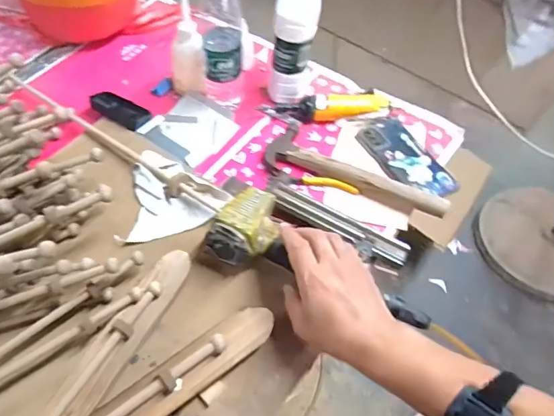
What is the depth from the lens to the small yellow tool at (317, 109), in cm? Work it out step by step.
Edges: (260, 110), (391, 104)
Actual size across the view ≈ 21.6 cm
Apparent size = sqrt((391 - 260)^2 + (110 - 104)^2) = 131 px
Focal length ≈ 410 px
Depth = focal length * actual size / apparent size = 410 * 21.6 / 131 = 67.6 cm
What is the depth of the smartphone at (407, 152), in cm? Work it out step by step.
Edges: (368, 121), (442, 197)
Actual size across the view ≈ 16.3 cm
Apparent size = sqrt((442 - 368)^2 + (197 - 121)^2) = 106 px
Depth = focal length * actual size / apparent size = 410 * 16.3 / 106 = 63.0 cm
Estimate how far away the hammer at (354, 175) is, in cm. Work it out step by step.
Edges: (281, 134), (441, 217)
Actual size across the view ≈ 27.6 cm
Apparent size = sqrt((441 - 281)^2 + (217 - 134)^2) = 180 px
Depth = focal length * actual size / apparent size = 410 * 27.6 / 180 = 62.9 cm
